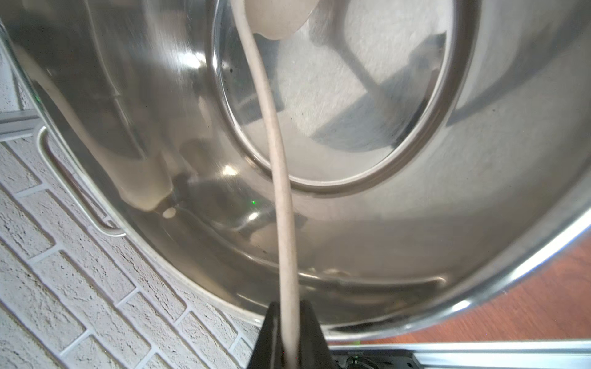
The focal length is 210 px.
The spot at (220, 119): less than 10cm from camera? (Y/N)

N

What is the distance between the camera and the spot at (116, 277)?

43.6cm

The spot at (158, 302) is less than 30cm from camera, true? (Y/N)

N

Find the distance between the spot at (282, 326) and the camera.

7.1cm

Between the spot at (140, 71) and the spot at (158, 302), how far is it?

48.1cm

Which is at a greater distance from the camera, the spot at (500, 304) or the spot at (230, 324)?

the spot at (230, 324)

